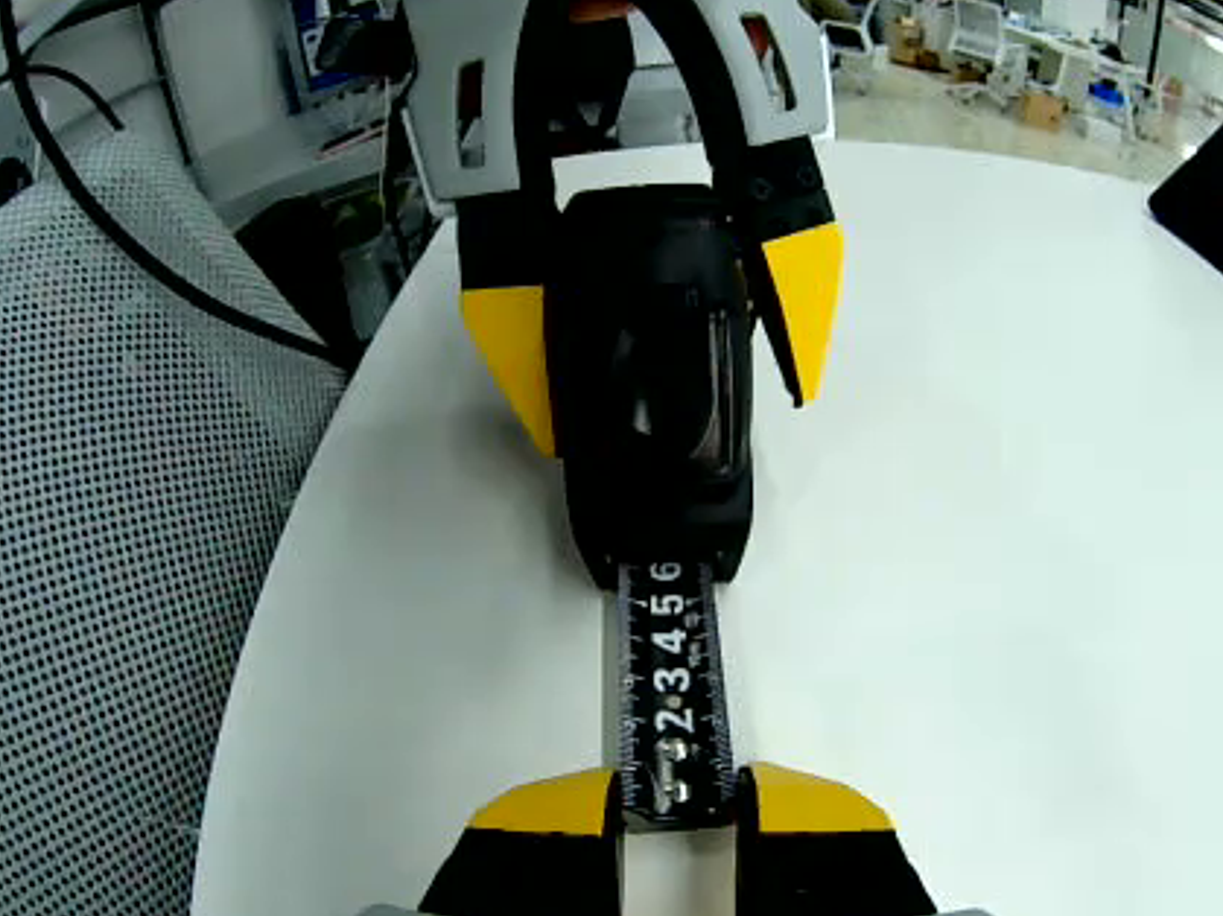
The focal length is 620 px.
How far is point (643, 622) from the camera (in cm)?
14.1
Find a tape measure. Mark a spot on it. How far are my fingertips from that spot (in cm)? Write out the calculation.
Where the fingertips would meet: at (699, 745), depth ≈ 12.5 cm
Tape measure: at (678, 771), depth ≈ 11.4 cm
Ahead = object depth − fingertip depth = 11.4 − 12.5 = -1.1 cm
Right of the fingertips ≈ -0.5 cm
Down from the fingertips ≈ 0.1 cm
Straight-line distance = √(ahead² + right² + down²) = √((-1.1)² + (-0.5)² + 0.1²) = 1.2 cm
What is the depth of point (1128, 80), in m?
2.868
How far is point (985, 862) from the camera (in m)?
0.106
